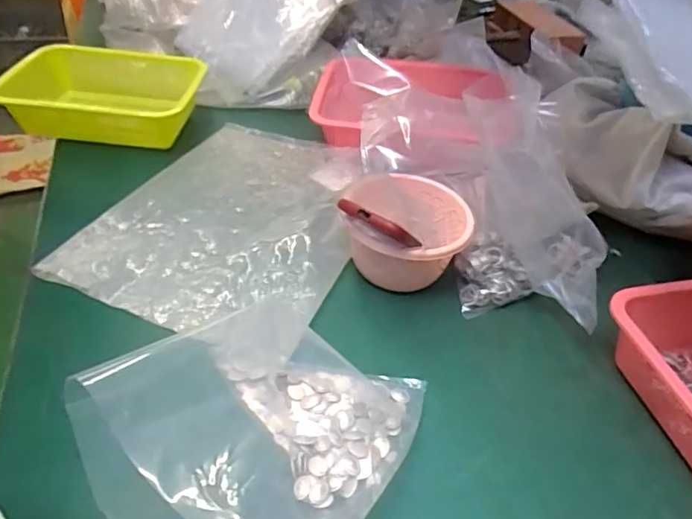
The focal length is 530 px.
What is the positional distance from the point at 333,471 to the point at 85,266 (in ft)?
1.174

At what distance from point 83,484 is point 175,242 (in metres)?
0.309

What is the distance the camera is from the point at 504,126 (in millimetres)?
504

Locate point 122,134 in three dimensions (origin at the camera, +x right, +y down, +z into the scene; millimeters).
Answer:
(-322, -181, 777)

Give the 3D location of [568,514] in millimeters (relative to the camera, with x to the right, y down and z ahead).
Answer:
(185, 212, 442)

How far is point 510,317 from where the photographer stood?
0.614 meters

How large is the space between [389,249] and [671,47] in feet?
1.602

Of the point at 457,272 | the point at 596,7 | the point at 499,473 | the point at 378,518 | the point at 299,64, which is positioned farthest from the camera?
the point at 299,64

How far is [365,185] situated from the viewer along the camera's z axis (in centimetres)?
63.0

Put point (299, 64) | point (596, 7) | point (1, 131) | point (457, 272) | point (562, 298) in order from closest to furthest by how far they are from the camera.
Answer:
point (562, 298) → point (457, 272) → point (596, 7) → point (299, 64) → point (1, 131)

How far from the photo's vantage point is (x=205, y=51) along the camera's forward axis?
36.52 inches

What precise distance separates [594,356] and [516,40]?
0.730 metres

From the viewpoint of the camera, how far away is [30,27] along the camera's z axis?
236.4 centimetres

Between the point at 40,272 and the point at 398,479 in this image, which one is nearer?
the point at 398,479

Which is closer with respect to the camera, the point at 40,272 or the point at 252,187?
the point at 40,272

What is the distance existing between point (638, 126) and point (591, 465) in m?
0.473

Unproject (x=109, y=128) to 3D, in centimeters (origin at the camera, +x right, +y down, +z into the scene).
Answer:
(-34.0, -18.8, 77.2)

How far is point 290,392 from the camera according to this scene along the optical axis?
1.642 ft

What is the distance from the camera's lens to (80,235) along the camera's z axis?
63.4 centimetres

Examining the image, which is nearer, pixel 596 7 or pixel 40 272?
pixel 40 272

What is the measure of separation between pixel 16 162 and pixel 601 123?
6.961ft

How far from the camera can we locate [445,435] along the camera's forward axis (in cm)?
49.1

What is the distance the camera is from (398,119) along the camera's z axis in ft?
2.212
